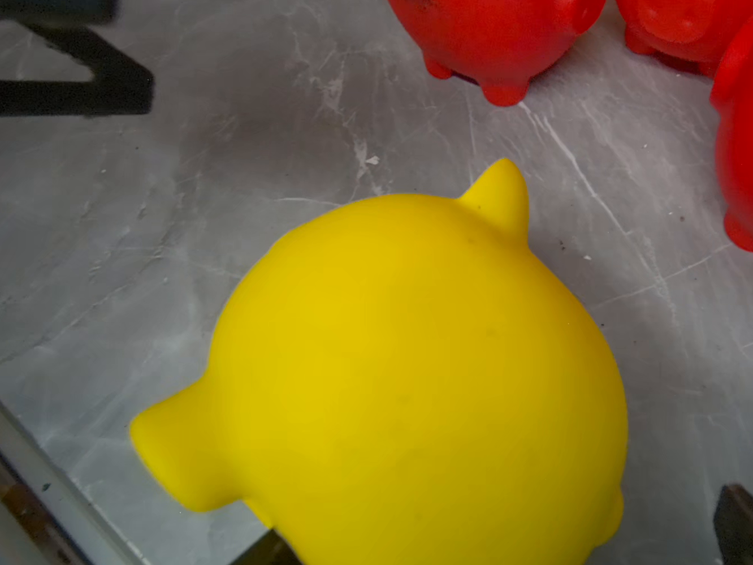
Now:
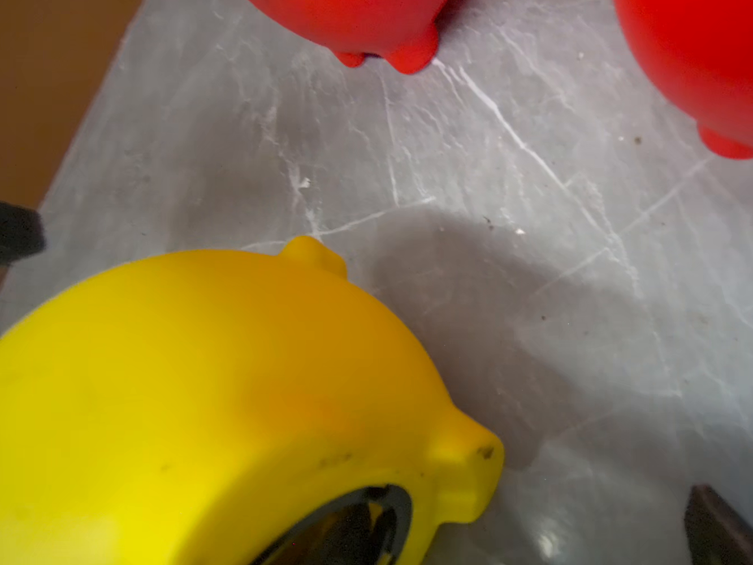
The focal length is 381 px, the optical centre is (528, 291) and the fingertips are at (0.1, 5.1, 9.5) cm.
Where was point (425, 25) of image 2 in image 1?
[527, 78]
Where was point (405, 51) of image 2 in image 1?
[502, 89]
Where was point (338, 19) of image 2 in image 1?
[479, 54]
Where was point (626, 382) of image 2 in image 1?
[661, 381]
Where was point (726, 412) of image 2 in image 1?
[727, 409]
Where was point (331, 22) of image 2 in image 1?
[471, 53]
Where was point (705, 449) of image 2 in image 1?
[712, 431]
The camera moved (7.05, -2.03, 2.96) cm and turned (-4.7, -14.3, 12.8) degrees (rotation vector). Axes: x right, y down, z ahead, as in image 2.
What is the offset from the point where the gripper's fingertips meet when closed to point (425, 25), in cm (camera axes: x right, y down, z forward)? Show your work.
Match in image 1: (527, 78)
Lens distortion: small
With the camera's turn undone = (527, 78) rotated by (4.7, 14.3, -12.8) degrees = (571, 26)
Disparity in x = 571 - 425 = 146 px
Pixels from centre = 571 - 528 = 43 px
Depth = (focal length * move right - pixels from centre * move ahead) / disparity = (381 * 7.05 - 43 * 2.96) / 146 = (2686.05 - 127.28) / 146 = 2558.77 / 146 = 17.5 cm
Right of the camera ~ -4.7 cm
Down from the camera ~ -11.4 cm
From the fingertips = (right, down, depth) - fingertips = (-4.7, -11.4, 17.5) - (0.1, 5.1, 9.5) = (-4.8, -16.5, 8.0) cm
If I closed now, would that point be between the fingertips? no
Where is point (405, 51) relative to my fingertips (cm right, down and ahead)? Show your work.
Match in image 1: (502, 89)
Lens distortion: small
With the camera's turn undone = (502, 89) rotated by (4.7, 14.3, -12.8) degrees = (548, 48)
Disparity in x = 548 - 405 = 143 px
Pixels from centre = 548 - 528 = 20 px
Depth = (focal length * move right - pixels from centre * move ahead) / disparity = (381 * 7.05 - 20 * 2.96) / 143 = (2686.05 - 59.2) / 143 = 2626.85 / 143 = 18.4 cm
Right of the camera ~ -6.0 cm
Down from the camera ~ -10.8 cm
From the fingertips = (right, down, depth) - fingertips = (-6.0, -10.8, 18.4) - (0.1, 5.1, 9.5) = (-6.1, -15.9, 8.9) cm
If I closed now, would that point be between the fingertips? no
